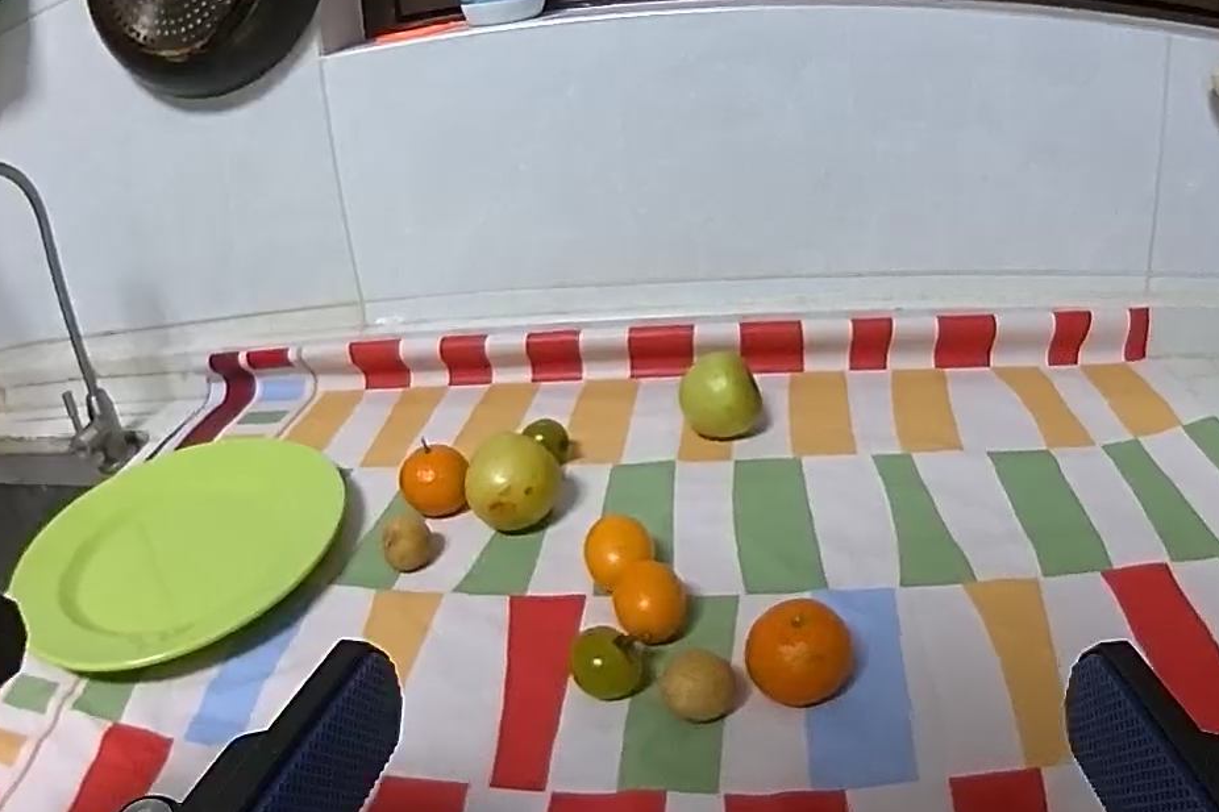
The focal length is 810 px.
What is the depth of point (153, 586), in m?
0.350
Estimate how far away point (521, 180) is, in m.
0.519
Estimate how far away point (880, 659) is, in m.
0.317
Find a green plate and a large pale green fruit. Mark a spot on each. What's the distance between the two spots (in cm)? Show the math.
Green plate: at (191, 541), depth ~ 38.6 cm
Large pale green fruit: at (512, 482), depth ~ 38.6 cm
Gap across the image ~ 20.7 cm
Depth gap = 38.6 - 38.6 = 0.0 cm
Straight-line distance = sqrt(gap across the image**2 + depth gap**2) = sqrt(20.7**2 + 0.0**2) = 20.7 cm
